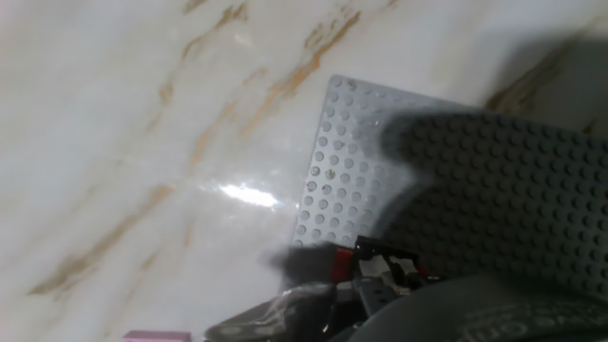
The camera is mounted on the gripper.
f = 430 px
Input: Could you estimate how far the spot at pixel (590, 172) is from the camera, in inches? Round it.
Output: Maybe 9 inches.
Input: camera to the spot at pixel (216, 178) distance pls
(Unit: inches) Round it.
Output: 9 inches.
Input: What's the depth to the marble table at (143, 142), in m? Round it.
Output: Approximately 0.23 meters.
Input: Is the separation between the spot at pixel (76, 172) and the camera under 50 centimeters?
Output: yes
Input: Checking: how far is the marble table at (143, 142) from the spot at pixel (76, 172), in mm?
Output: Best guess: 39 millimeters.
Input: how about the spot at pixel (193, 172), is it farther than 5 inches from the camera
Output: yes
